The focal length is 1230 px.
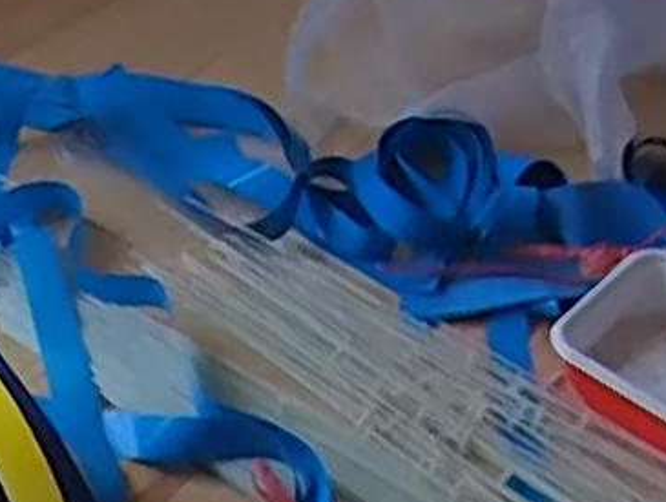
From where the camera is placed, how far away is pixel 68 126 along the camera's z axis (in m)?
0.851

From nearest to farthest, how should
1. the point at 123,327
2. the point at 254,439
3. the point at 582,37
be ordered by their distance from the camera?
1. the point at 254,439
2. the point at 123,327
3. the point at 582,37

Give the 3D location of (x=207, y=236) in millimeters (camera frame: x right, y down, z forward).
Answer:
(-80, -9, 779)

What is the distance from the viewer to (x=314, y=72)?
0.872 m

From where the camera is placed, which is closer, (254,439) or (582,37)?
(254,439)

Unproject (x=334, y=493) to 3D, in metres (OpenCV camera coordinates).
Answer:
(0.001, 0.127, 0.636)

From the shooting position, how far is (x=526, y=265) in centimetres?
78.7

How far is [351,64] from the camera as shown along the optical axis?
2.908ft

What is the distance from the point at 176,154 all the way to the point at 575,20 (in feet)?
0.898

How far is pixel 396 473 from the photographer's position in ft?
2.141

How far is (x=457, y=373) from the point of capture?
28.02 inches

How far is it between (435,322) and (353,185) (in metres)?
0.108

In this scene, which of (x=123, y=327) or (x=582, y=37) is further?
(x=582, y=37)

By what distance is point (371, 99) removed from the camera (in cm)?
90.0

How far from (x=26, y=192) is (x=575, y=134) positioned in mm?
370

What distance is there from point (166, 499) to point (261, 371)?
10.1cm

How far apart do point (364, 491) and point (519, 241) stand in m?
0.228

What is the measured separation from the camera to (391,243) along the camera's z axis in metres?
0.781

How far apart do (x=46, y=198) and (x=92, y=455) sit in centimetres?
20.7

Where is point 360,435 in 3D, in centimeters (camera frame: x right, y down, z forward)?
(1.5, 10.1, 67.0)

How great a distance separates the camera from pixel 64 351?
70.2 centimetres

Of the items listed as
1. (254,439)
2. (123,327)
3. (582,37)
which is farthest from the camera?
(582,37)

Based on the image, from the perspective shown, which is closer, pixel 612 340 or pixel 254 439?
pixel 254 439
